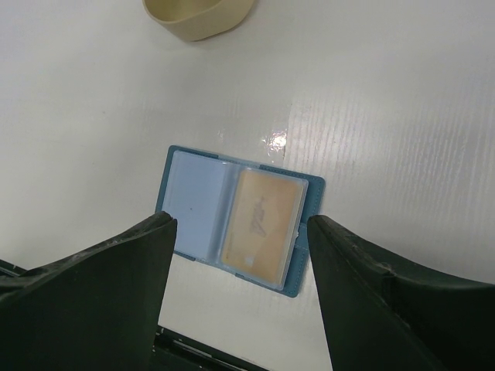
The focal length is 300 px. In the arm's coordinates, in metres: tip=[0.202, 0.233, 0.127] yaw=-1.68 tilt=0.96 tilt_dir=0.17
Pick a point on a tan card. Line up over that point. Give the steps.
Tan card: at (267, 201)
Spot straight below the gripper: (293, 210)
Error right in the image ≈ -0.023 m
Error up in the image ≈ 0.008 m
Image right, in the arm's axes = (cos(yaw), sin(yaw)) = (cos(-1.68), sin(-1.68)) = (-0.109, -0.994)
Image up, in the arm's axes = (-sin(yaw), cos(yaw)) = (0.994, -0.109)
Move = error right * image right + error up * image up = -0.023 * (-0.109, -0.994) + 0.008 * (0.994, -0.109) = (0.010, 0.022) m
New position = tip + move = (0.202, 0.233) + (0.010, 0.022) = (0.212, 0.255) m
Distance to move = sqrt(0.010^2 + 0.022^2) = 0.024 m
Lined up to begin with (within 0.02 m)? 0.024 >= 0.02, so no
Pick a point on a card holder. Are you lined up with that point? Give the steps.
Card holder: at (241, 212)
Spot straight below the gripper: (293, 210)
Error right in the image ≈ -0.047 m
Error up in the image ≈ -0.002 m
Image right, in the arm's axes = (cos(yaw), sin(yaw)) = (cos(-1.68), sin(-1.68)) = (-0.109, -0.994)
Image up, in the arm's axes = (-sin(yaw), cos(yaw)) = (0.994, -0.109)
Move = error right * image right + error up * image up = -0.047 * (-0.109, -0.994) + (-0.002) * (0.994, -0.109) = (0.003, 0.047) m
New position = tip + move = (0.202, 0.233) + (0.003, 0.047) = (0.205, 0.280) m
Distance to move = sqrt(0.003^2 + 0.047^2) = 0.047 m
Lined up (within 0.02 m)? 0.047 >= 0.02, so no
